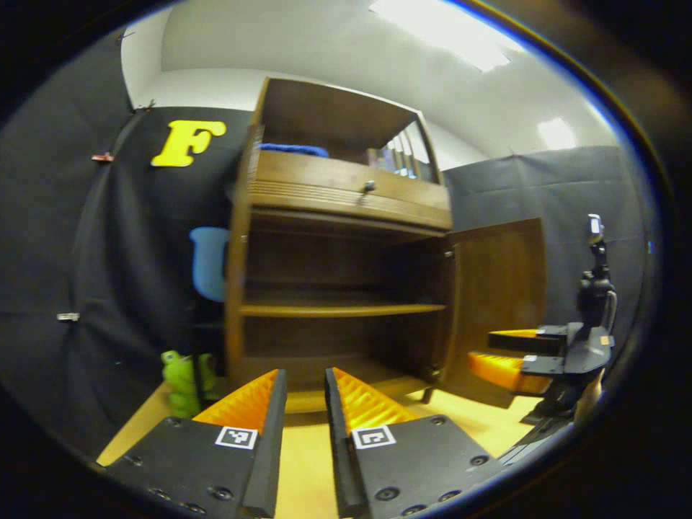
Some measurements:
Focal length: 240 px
- From the camera, how far is the shoe cabinet at pixel (x=341, y=288) in meters? Round it.
- approx. 0.85 m
- What is the distance between the camera and point (x=221, y=135) in meters? Round it.
- approx. 0.81 m
- Any idea how far the shoe cabinet at pixel (x=341, y=288) is from point (x=204, y=425) in meters? Round it.
- approx. 0.80 m
- Has point (x=204, y=425) got more than 0.03 m of space between it and the camera? Yes or no?
- yes
- What's the distance from my viewpoint to point (x=171, y=238) in meters? Round it.
- approx. 0.67 m
- Find the depth of point (x=447, y=120). Give it in meters. Round it.
- approx. 1.97 m
- What's the z-distance of point (x=122, y=277) from the camera in meters? Round it.
- approx. 0.55 m
- In the actual world, point (x=171, y=238) is how far from point (x=447, y=120) in meters? Round it.
- approx. 2.82 m
